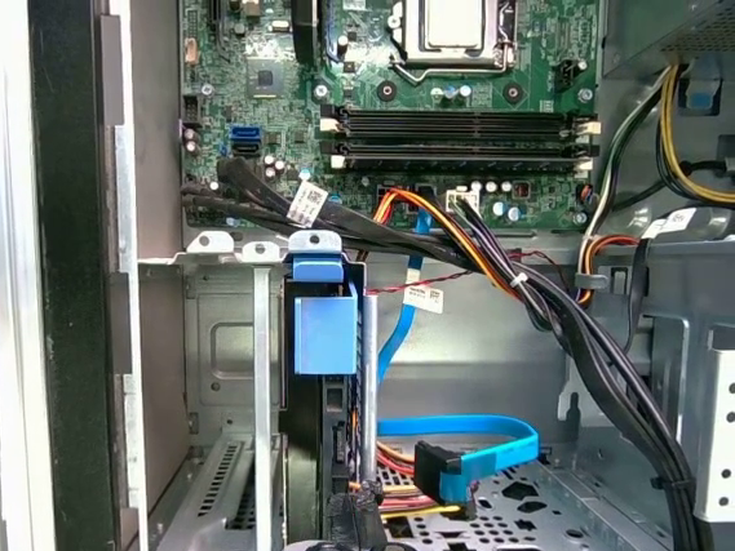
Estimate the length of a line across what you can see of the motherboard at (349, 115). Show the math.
Physical size ~ 23.6 cm
Endpoints: (182, 115), (593, 115)
Apparent size = 593 - 182 = 411 px
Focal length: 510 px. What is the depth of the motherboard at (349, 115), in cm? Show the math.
Distance from the camera = focal length * physical size / apparent size = 510 * 23.6 / 411 = 29.3 cm
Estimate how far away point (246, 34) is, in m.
0.293
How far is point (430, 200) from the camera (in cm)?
26.5
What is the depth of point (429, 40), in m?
0.291
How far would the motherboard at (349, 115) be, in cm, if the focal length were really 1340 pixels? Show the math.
Distance from the camera = focal length * physical size / apparent size = 1340 * 23.6 / 411 = 76.9 cm
